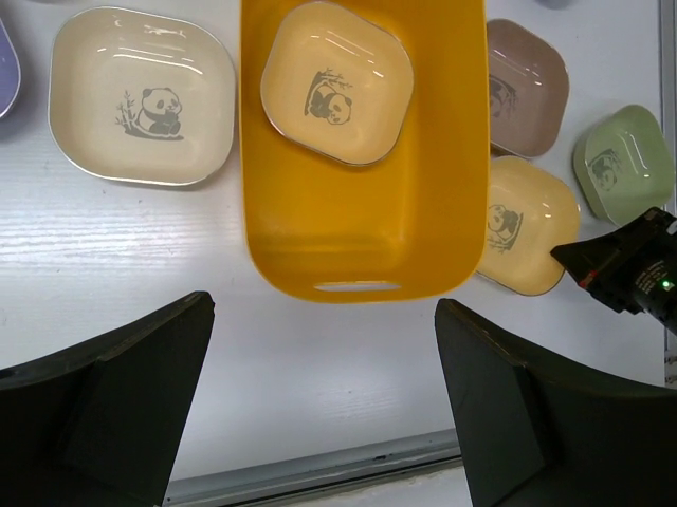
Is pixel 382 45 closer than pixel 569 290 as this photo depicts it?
Yes

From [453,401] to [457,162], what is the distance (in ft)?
1.00

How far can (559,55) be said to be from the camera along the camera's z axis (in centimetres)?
48.7

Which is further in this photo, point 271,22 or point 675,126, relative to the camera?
point 675,126

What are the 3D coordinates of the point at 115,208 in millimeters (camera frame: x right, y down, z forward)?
(-199, -44, 369)

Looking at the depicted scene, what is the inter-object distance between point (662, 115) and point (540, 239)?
316 mm

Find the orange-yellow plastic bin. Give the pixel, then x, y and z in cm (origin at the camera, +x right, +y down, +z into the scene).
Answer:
(349, 232), at (1.2, -2.6, 43.8)

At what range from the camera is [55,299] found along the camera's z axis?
1.160 feet

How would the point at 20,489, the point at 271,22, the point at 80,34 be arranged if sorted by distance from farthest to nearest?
the point at 271,22
the point at 80,34
the point at 20,489

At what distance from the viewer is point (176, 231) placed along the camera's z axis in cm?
38.5

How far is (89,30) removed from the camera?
341 mm

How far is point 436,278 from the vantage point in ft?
1.22

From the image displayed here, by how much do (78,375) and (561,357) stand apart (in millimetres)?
98

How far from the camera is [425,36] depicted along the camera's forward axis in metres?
0.42

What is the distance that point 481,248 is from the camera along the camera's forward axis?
354mm

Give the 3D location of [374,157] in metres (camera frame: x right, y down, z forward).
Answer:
(0.037, -0.100, 0.418)

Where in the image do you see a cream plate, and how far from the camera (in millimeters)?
(143, 95), 374 millimeters

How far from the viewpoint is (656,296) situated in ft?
1.17

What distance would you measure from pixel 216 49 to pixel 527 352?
0.38 meters
